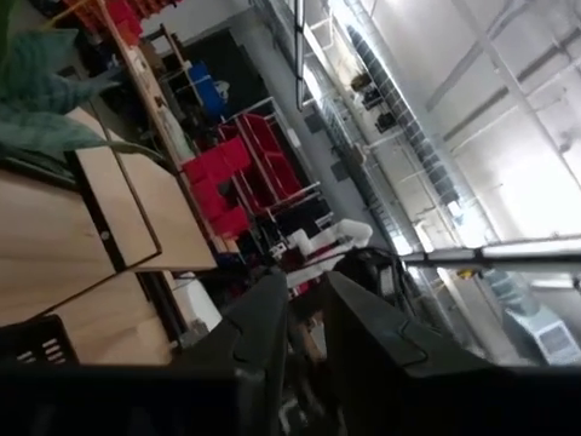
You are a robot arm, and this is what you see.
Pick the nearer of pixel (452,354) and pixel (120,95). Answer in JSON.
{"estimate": "pixel (452,354)"}
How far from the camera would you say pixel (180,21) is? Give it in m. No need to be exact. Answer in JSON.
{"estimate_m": 4.7}
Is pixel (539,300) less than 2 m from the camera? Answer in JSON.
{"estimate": false}
